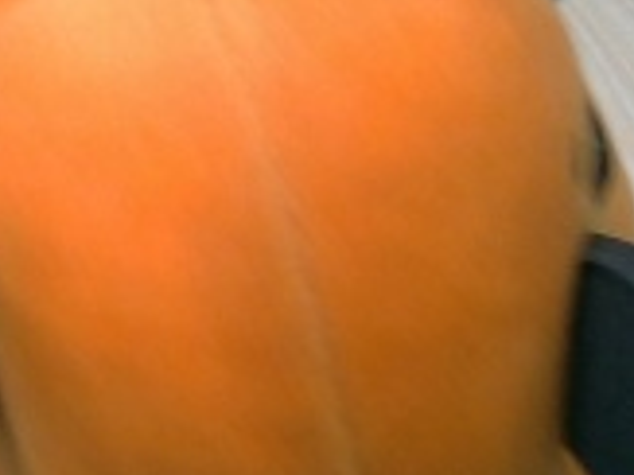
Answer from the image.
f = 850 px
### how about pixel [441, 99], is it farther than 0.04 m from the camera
Yes

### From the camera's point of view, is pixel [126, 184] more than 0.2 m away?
No

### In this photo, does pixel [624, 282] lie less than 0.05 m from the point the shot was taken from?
No

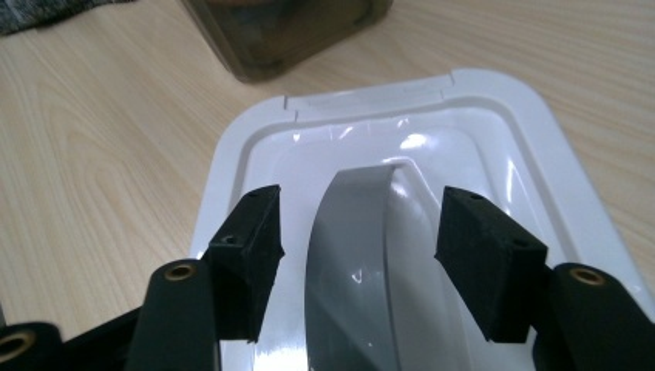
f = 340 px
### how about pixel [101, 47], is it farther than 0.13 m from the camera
Yes

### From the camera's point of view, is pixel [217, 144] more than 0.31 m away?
No

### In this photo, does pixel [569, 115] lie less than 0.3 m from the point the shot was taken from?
Yes

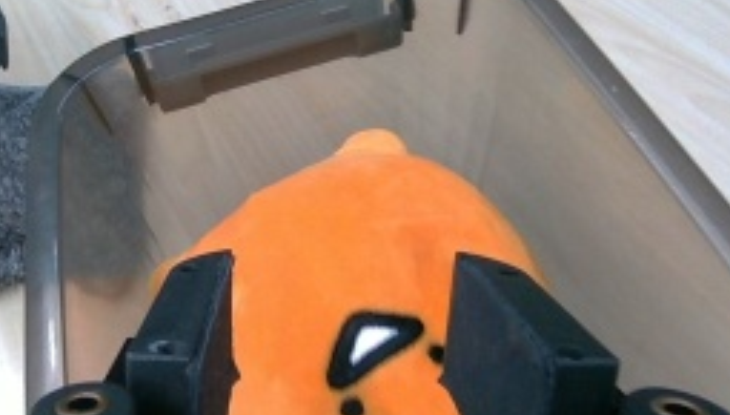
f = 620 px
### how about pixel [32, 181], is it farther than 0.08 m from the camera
Yes

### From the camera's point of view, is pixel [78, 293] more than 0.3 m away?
No

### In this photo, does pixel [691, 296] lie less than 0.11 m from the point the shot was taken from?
No

